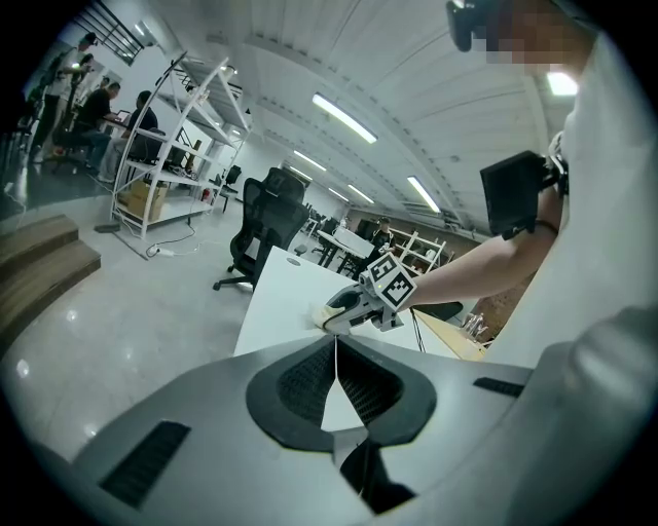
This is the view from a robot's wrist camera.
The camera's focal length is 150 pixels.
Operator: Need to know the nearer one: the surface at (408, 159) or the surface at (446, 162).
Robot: the surface at (446, 162)
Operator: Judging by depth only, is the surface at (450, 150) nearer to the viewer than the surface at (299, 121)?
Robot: yes
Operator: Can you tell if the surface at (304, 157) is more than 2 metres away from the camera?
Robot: yes
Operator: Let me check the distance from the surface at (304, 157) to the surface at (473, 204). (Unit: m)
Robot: about 5.02 metres
